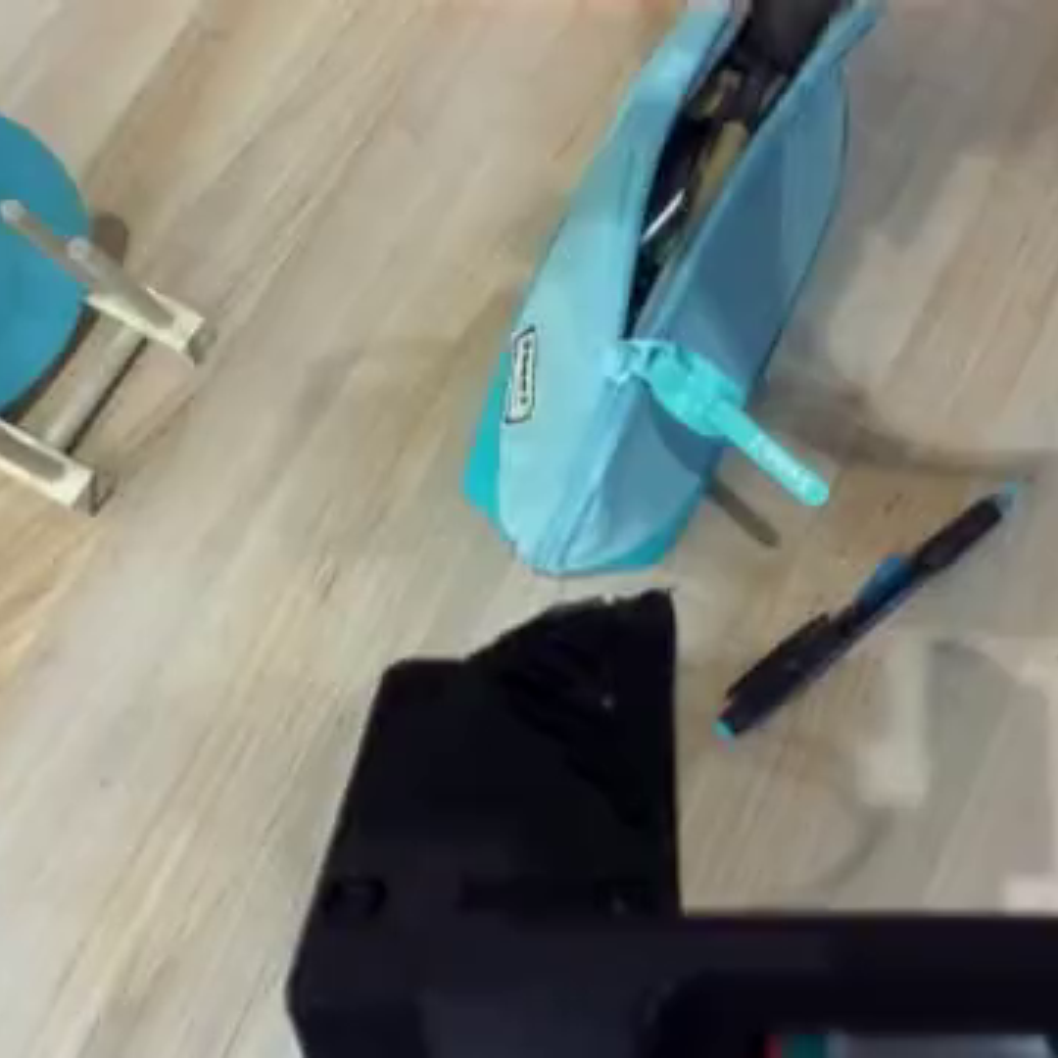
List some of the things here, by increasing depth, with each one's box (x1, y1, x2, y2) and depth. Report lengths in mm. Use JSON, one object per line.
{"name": "light blue pencil case", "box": [464, 0, 879, 573], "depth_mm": 306}
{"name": "black pen", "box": [714, 485, 1020, 741], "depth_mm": 376}

